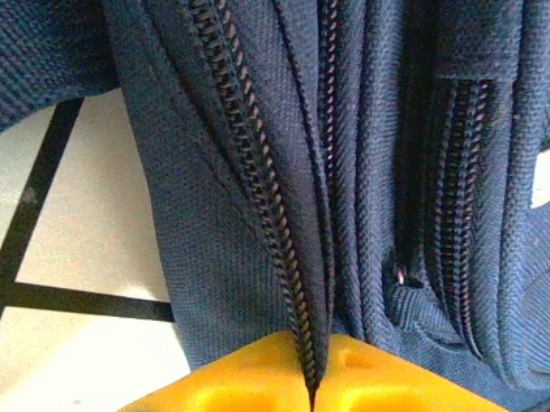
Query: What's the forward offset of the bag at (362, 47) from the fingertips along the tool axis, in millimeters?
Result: approx. 16mm
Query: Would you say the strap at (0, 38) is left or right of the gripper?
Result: left
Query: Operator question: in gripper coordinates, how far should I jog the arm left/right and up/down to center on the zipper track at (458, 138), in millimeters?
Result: 25mm to the right and 37mm up
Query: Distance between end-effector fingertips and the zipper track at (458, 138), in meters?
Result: approx. 0.047m
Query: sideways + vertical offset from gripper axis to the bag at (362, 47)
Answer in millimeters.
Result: 8mm to the right and 53mm up
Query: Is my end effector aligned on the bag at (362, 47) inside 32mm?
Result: no
